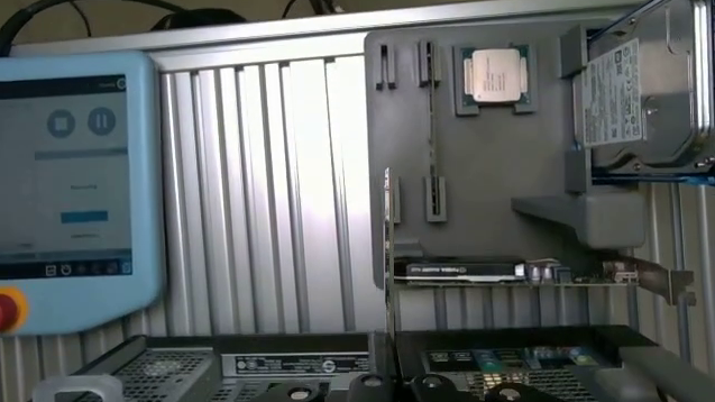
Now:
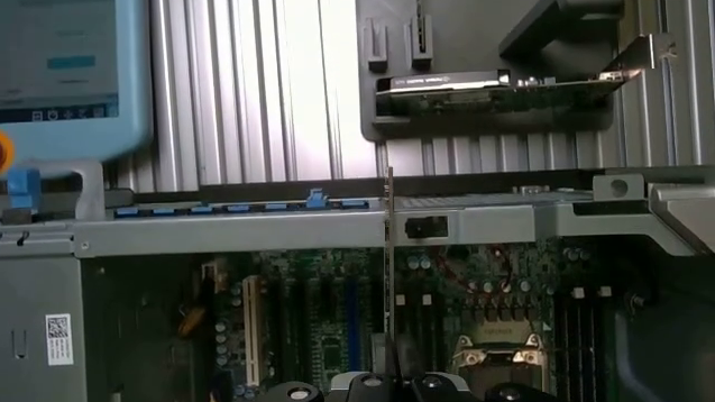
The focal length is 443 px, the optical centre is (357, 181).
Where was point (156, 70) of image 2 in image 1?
[168, 214]
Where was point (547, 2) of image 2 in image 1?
[564, 218]
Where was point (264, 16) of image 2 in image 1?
[276, 162]
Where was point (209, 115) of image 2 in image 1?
[221, 260]
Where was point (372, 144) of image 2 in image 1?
[383, 291]
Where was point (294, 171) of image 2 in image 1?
[307, 319]
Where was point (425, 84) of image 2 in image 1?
[441, 274]
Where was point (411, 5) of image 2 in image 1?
[424, 158]
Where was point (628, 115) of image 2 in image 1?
hidden
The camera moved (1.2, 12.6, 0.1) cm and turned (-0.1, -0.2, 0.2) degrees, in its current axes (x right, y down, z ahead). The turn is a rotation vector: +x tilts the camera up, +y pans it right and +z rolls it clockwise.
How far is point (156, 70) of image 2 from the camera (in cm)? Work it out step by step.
Same point in image 1: (168, 214)
Lens distortion: small
With the camera's turn undone = (168, 214) rotated by (0.1, 0.2, -0.2) degrees = (170, 214)
Disparity in y = 214 - 70 = 144 px
Pixels from centre = 214 - 181 = 33 px
Depth = (focal length * move down - pixels from centre * move ahead) / disparity = (443 * 12.6 - 33 * 0.1) / 144 = (5581.8 - 3.3) / 144 = 5578.5 / 144 = 38.7 cm
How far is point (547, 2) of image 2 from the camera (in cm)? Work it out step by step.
Same point in image 1: (564, 218)
Lens distortion: small
With the camera's turn undone = (564, 218) rotated by (0.1, 0.2, -0.2) degrees = (566, 217)
Disparity in y = 217 - 2 = 215 px
Pixels from centre = 217 - 181 = 36 px
Depth = (focal length * move down - pixels from centre * move ahead) / disparity = (443 * 12.6 - 36 * 0.1) / 215 = (5581.8 - 3.6) / 215 = 5578.2 / 215 = 25.9 cm
